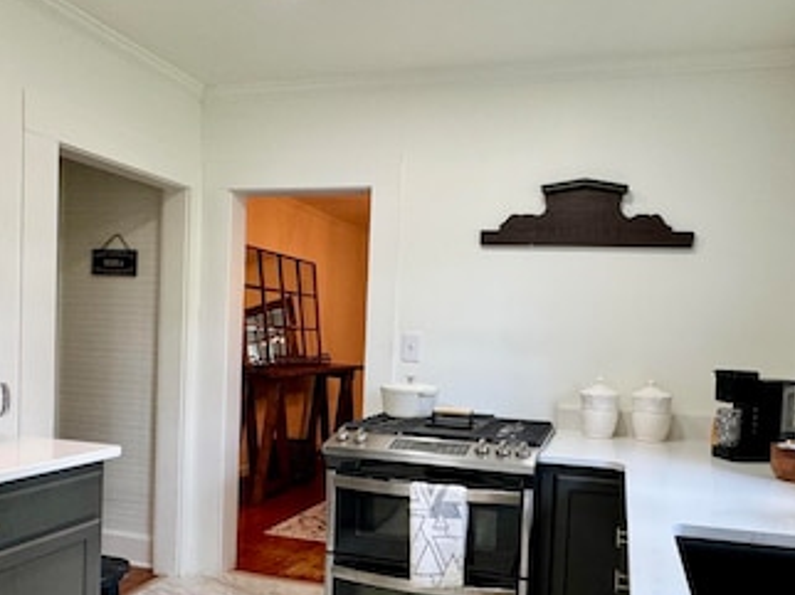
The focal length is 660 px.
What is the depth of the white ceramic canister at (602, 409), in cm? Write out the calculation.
Endpoints: (599, 379), (599, 439)
Real span ~ 24.7 cm
Span in the image = 439 - 379 = 60 px
Distance = focal length * real span / span in the image = 660 * 24.7 / 60 = 271.7 cm
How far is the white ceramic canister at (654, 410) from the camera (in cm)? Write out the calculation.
Endpoints: (651, 383), (651, 442)
Real span ~ 24.0 cm
Span in the image = 442 - 383 = 59 px
Distance = focal length * real span / span in the image = 660 * 24.0 / 59 = 268.5 cm
